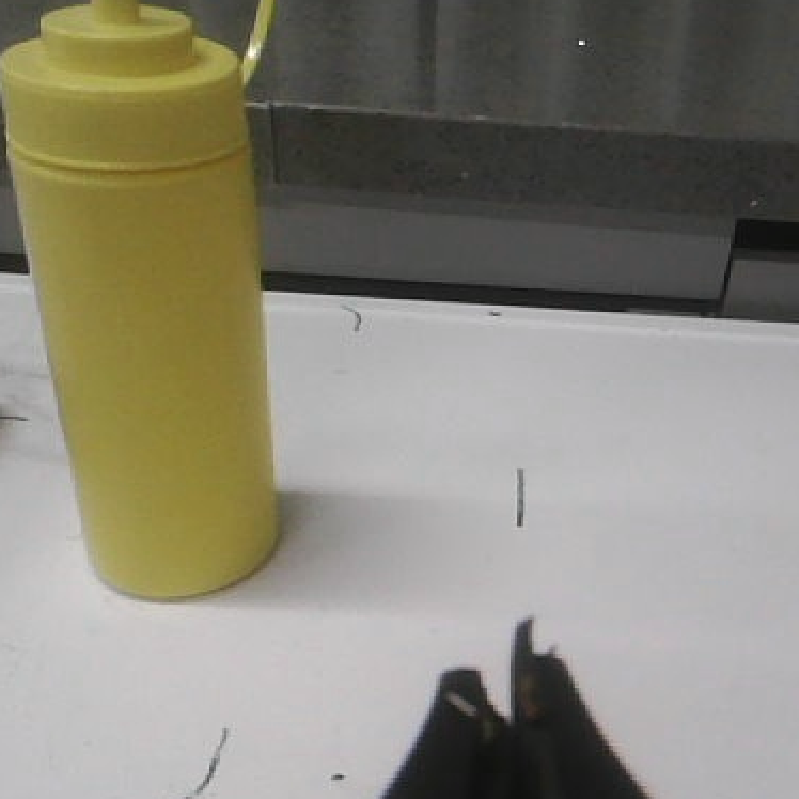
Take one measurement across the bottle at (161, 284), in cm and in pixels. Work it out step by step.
True size ~ 5.9 cm
Opposite edges: (36, 285), (260, 284)
Apparent size = sqrt((260 - 36)**2 + (285 - 284)**2) = 224 px
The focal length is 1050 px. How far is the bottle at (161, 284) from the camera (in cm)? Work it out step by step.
Depth = focal length * true size / apparent size = 1050 * 5.9 / 224 = 27.7 cm
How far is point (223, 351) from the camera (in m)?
0.304
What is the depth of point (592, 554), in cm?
37.6
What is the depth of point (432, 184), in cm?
50.1
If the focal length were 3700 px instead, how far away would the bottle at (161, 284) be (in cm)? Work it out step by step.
Depth = focal length * true size / apparent size = 3700 * 5.9 / 224 = 97.5 cm
